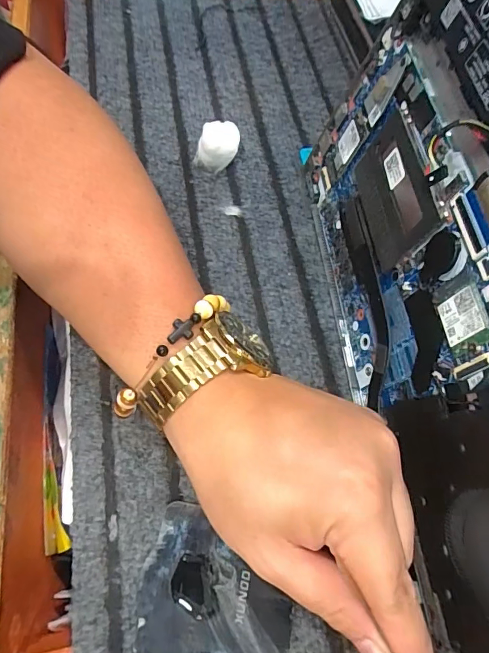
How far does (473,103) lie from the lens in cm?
18.3

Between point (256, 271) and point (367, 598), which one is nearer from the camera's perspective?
point (367, 598)

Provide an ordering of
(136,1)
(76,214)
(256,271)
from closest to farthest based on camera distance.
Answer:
(76,214)
(256,271)
(136,1)

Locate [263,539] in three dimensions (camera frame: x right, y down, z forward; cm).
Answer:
(0.8, 8.8, 17.6)

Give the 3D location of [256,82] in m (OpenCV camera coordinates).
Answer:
(0.011, -0.234, 0.405)

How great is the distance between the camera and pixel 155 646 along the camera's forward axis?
0.676 ft

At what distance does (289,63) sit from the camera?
42.4cm

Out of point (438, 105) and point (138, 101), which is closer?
point (438, 105)

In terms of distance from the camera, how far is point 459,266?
190 mm

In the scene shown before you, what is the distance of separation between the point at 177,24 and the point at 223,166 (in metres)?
0.207

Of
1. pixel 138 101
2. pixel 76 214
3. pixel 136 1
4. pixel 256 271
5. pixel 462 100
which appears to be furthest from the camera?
pixel 136 1

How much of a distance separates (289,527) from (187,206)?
24.7cm

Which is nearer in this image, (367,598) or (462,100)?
(367,598)

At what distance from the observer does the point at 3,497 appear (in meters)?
0.233

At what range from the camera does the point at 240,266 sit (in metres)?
0.312

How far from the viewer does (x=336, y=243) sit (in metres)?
0.293

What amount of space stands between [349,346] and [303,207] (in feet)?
0.432

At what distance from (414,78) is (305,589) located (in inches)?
10.06

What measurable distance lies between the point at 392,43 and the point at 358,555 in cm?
26.6

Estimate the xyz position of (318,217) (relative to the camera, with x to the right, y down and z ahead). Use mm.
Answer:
(56, -82, 320)

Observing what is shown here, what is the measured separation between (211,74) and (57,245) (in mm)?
275

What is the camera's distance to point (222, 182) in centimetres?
34.4

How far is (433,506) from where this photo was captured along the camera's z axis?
196mm
